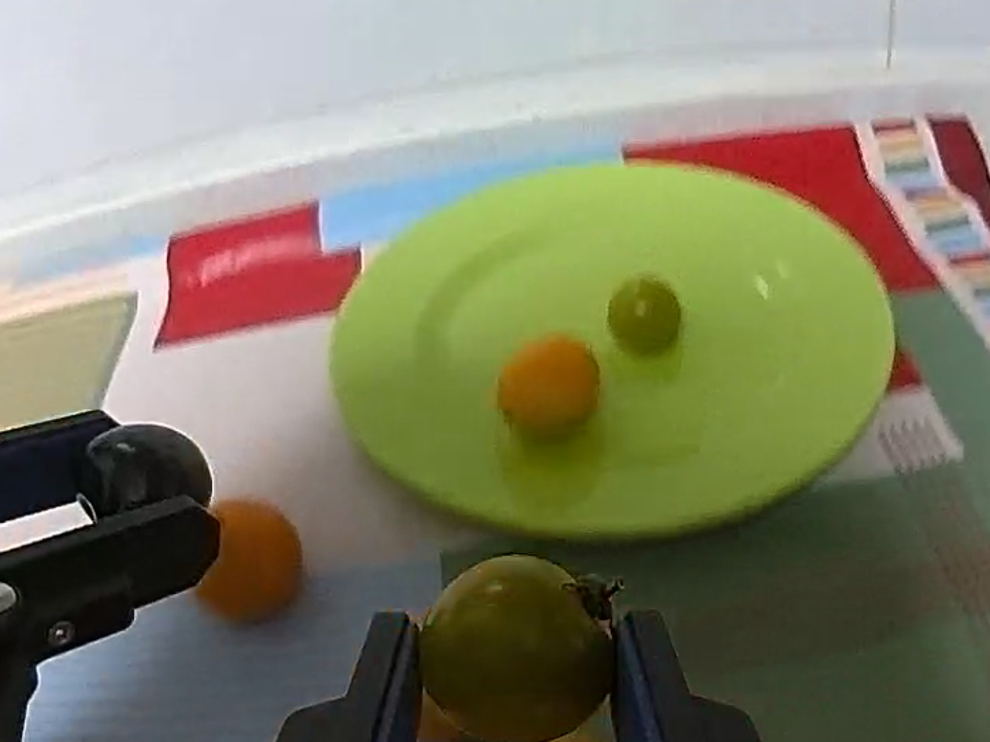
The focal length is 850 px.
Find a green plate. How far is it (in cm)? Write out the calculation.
Pixel: (772, 378)
Edges: (332, 351), (893, 351)
Apparent size = 893 - 332 = 561 px
Actual size ~ 21.2 cm
Distance from the camera = focal length * actual size / apparent size = 850 * 21.2 / 561 = 32.1 cm
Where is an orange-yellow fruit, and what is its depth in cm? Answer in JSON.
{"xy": [255, 577], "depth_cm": 24.6}
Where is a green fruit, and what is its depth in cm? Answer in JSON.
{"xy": [514, 644], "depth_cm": 10.9}
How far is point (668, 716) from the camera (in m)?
0.092
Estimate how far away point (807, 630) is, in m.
0.233
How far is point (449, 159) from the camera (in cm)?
40.9
